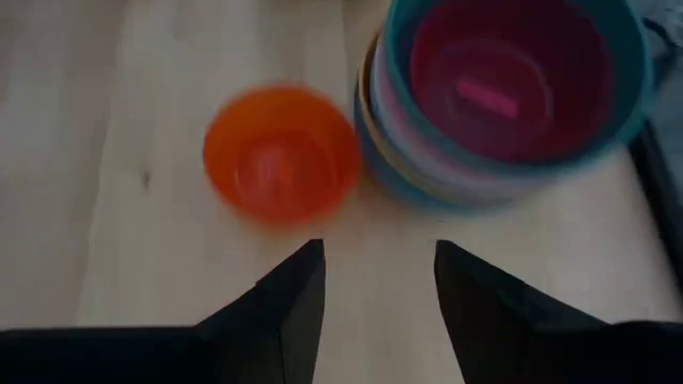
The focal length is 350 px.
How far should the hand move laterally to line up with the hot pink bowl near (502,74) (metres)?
Right 0.104 m.
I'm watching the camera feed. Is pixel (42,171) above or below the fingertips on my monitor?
Above.
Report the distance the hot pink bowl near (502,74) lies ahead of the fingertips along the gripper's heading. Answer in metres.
Roughly 0.169 m.
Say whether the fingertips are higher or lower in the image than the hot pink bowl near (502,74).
Lower.
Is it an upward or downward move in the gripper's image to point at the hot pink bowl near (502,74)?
Up.
